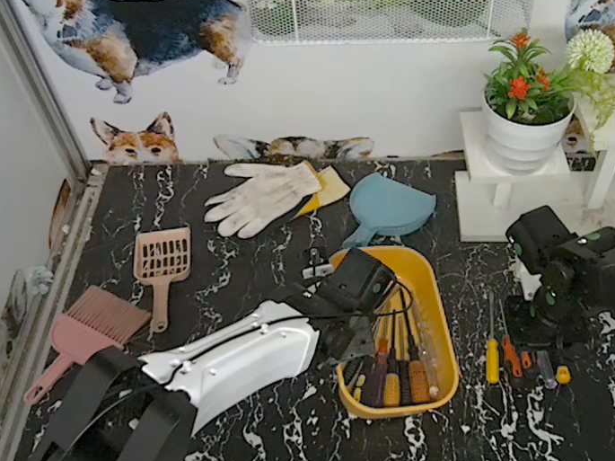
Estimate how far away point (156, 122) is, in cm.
120.6
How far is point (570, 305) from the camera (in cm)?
75.9
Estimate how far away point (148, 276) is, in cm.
108.2
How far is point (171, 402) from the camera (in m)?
0.48
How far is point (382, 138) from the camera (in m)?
1.26
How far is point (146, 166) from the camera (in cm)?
124.6
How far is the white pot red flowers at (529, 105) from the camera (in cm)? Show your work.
True size ≈ 19.4 cm
Edge pixels: (529, 37), (529, 173)
Apparent size = 173 − 37 = 136 px
Focal length ≈ 670 px
Depth = focal length × true size ÷ apparent size = 670 × 19.4 ÷ 136 = 95.6 cm
